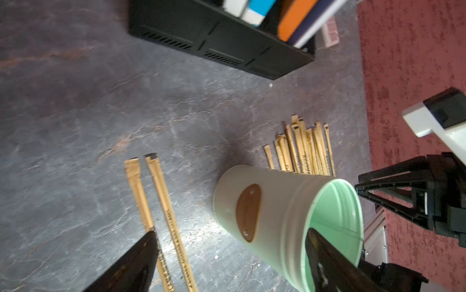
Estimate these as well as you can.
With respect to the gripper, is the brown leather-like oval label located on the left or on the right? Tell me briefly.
Confirmed: right.
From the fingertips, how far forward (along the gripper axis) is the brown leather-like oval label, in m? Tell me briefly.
I'd say 0.074 m.
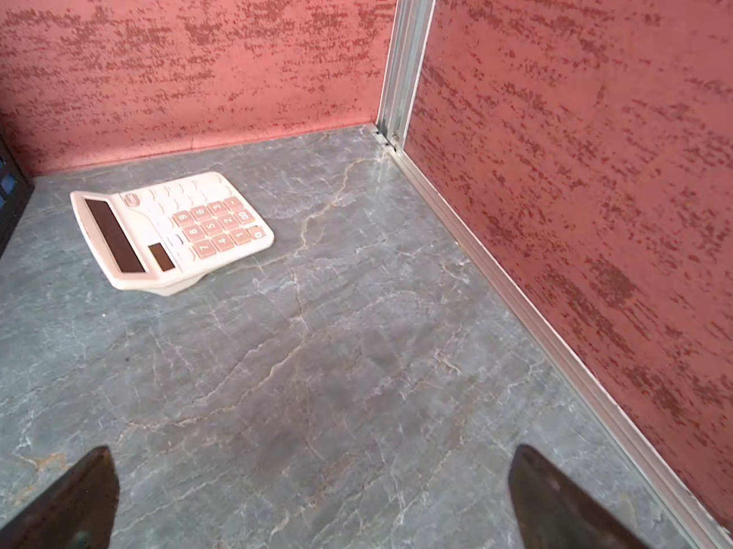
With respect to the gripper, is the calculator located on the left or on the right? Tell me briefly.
Confirmed: left.
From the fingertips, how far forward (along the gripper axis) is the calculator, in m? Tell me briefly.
I'd say 0.248 m.
